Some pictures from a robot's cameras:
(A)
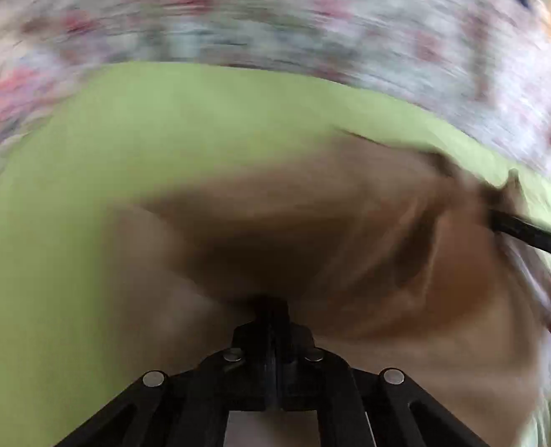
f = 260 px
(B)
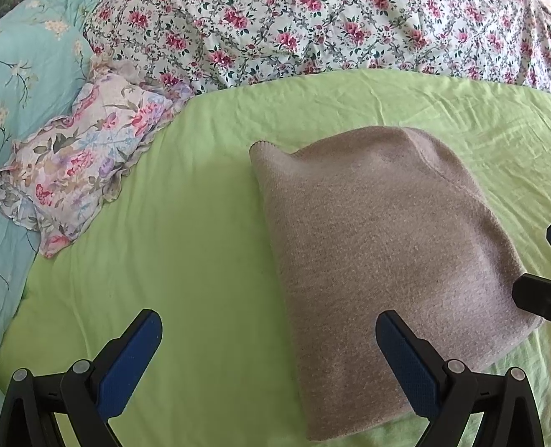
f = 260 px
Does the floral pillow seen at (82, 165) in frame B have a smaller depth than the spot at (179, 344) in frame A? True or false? False
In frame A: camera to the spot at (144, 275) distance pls 11.6 cm
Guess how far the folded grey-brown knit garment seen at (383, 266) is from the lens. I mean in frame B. 17.2 cm
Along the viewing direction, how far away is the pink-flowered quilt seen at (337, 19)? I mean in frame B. 39.3 cm
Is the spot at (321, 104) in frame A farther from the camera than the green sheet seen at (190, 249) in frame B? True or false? False
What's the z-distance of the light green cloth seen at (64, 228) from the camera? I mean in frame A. 11.3 cm
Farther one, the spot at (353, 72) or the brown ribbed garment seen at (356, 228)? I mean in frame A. The spot at (353, 72)
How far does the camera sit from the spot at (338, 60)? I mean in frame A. 25.1 cm
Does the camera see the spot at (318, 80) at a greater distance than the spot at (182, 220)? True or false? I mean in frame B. True
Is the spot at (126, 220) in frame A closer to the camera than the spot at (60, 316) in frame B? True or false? True
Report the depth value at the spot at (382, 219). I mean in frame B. 19.2 cm
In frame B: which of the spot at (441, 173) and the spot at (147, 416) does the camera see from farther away The spot at (441, 173)
